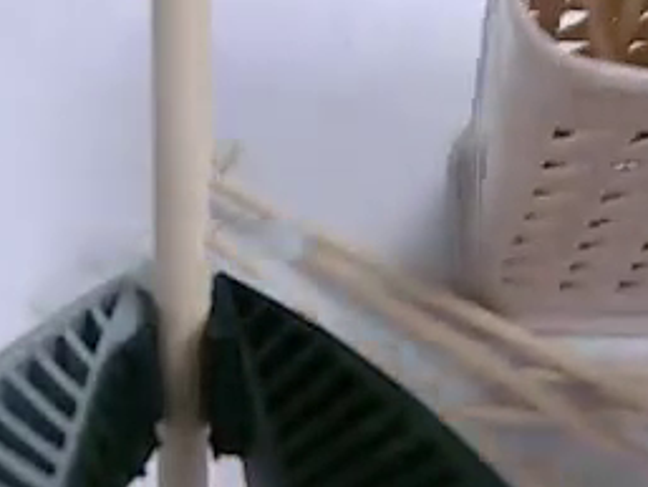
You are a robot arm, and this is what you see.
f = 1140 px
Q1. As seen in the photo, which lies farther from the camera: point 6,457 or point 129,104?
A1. Point 129,104

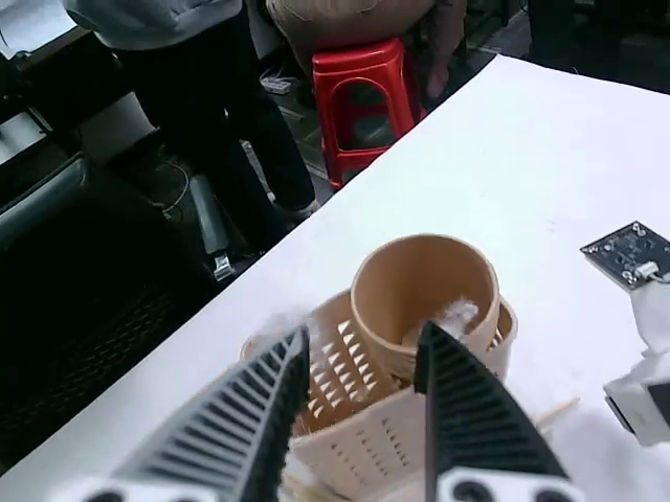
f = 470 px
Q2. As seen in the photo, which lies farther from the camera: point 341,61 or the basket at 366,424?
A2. Point 341,61

